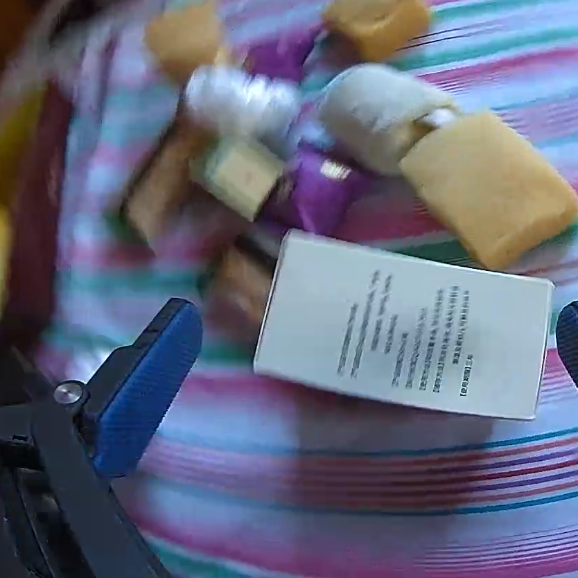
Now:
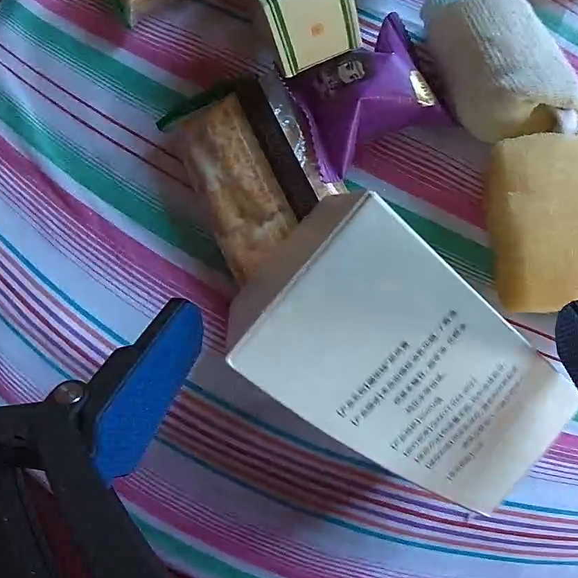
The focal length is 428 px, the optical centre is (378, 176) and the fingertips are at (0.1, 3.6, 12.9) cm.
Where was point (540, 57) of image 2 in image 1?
[393, 94]
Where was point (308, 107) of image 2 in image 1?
[279, 226]
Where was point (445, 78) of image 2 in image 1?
[350, 151]
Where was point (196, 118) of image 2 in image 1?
[219, 275]
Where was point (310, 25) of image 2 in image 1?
[244, 176]
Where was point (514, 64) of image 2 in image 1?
[376, 113]
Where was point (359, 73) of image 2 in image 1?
[290, 186]
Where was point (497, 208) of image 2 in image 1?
[431, 208]
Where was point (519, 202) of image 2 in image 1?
[432, 193]
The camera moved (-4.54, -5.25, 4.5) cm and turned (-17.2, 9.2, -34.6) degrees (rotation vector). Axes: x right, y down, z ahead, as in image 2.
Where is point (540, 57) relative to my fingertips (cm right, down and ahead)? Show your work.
Same point in image 1: (393, 94)
Lens distortion: too large to triangulate
Estimated depth: about 15.5 cm
Right of the camera: about 6.4 cm
Down from the camera: about -4.7 cm
Offset = (right, down, depth) - fingertips = (6.4, -4.7, 15.5) - (0.1, 3.6, 12.9) = (6.3, -8.3, 2.6) cm
If I closed now, would that point be between the fingertips? no
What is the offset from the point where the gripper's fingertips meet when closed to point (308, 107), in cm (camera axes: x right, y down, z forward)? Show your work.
Same point in image 1: (279, 226)
Lens distortion: small
Without the rotation = (279, 226) rotated by (17.2, -9.2, 34.6) degrees = (230, 10)
Disparity in y = 10 - 107 = -97 px
Pixels from centre = 10 - 176 = -166 px
Depth = (focal length * move down - pixels from centre * move ahead) / disparity = (428 * (-5.25) - (-166) * 4.5) / (-97) = (-2247 - (-747)) / (-97) = -1500 / (-97) = 15.5 cm
Right of the camera = (x - centre x) * depth / focal length = (308 - 378) * 15.5 / 428 = -2.5 cm
Down from the camera = (y - centre y) * depth / focal length = (107 - 176) * 15.5 / 428 = -2.5 cm
Offset = (right, down, depth) - fingertips = (-2.5, -2.5, 15.5) - (0.1, 3.6, 12.9) = (-2.6, -6.1, 2.6) cm
If I closed now, would that point be between the fingertips? no
